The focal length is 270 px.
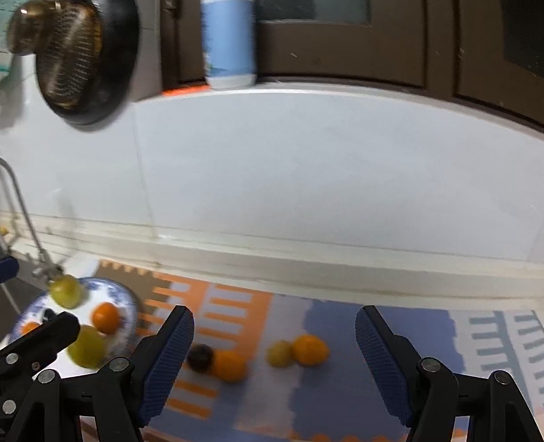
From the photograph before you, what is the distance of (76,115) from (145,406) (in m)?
0.391

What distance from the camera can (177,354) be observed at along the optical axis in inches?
3.62

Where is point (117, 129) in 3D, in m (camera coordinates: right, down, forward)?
(-0.214, -0.129, 0.325)

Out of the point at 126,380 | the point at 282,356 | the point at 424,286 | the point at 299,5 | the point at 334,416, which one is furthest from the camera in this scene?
the point at 424,286

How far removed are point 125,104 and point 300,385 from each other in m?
0.392

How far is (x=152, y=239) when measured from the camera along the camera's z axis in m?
0.396

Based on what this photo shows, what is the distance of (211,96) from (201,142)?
58 millimetres

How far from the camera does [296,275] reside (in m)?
0.360

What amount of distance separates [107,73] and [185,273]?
0.986 ft

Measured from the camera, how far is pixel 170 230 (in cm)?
38.9

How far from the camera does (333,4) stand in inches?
10.50

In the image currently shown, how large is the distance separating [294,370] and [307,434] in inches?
2.90

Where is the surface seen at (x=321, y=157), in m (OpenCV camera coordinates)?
(0.054, -0.070, 0.295)

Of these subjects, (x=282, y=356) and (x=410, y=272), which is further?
(x=410, y=272)

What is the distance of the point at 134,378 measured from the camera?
0.218 ft

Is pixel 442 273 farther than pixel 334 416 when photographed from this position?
Yes

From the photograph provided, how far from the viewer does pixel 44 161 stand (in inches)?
15.02

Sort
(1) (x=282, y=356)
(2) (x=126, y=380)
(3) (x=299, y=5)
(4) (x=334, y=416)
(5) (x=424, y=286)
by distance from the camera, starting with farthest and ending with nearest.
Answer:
(5) (x=424, y=286), (3) (x=299, y=5), (1) (x=282, y=356), (4) (x=334, y=416), (2) (x=126, y=380)

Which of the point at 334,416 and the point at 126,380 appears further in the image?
the point at 334,416

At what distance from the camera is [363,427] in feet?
0.611

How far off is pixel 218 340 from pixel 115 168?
28.3 cm

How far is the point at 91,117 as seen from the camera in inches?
11.93

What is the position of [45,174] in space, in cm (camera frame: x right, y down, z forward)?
(-44.3, -9.8, 39.7)
